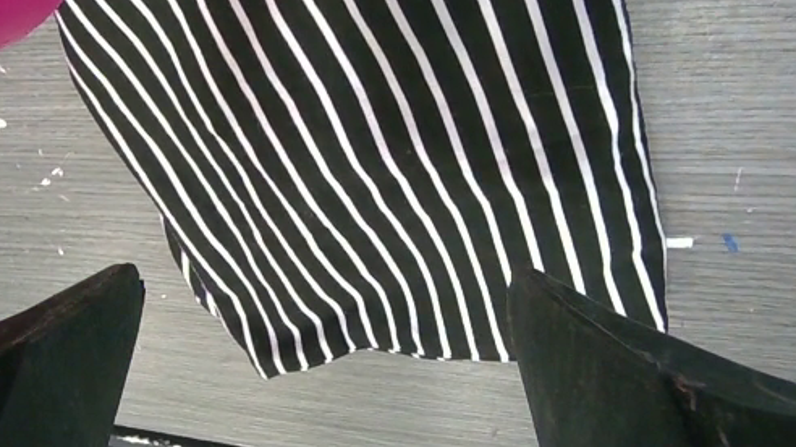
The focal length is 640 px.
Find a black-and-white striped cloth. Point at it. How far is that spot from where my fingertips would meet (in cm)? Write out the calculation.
Where the fingertips would meet: at (321, 281), depth: about 14.9 cm
Black-and-white striped cloth: at (345, 20), depth: about 15.7 cm
Forward = object depth - fingertip depth = 15.7 - 14.9 = 0.8 cm
Right of the fingertips: about 0.6 cm
Down from the fingertips: about -6.3 cm
Total distance = sqrt(forward^2 + right^2 + down^2) = sqrt(0.8^2 + 0.6^2 + (-6.3)^2) = 6.4 cm
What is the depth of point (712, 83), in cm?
16.7
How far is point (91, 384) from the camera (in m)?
0.121
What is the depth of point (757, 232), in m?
0.188
